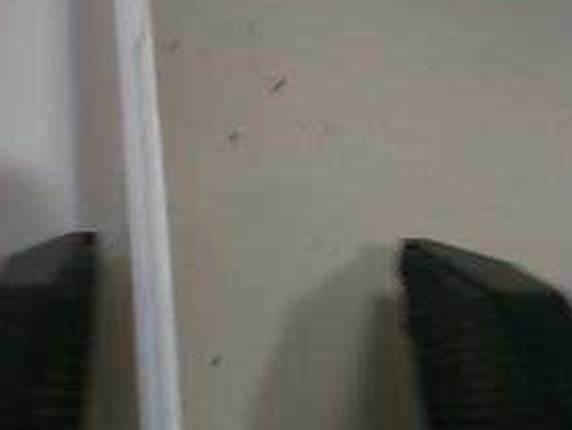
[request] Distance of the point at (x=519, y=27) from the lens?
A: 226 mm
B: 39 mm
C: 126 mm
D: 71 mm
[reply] C
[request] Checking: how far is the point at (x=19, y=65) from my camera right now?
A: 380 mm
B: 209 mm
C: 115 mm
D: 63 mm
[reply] C
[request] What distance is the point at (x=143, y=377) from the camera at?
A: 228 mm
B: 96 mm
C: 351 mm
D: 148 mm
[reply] B
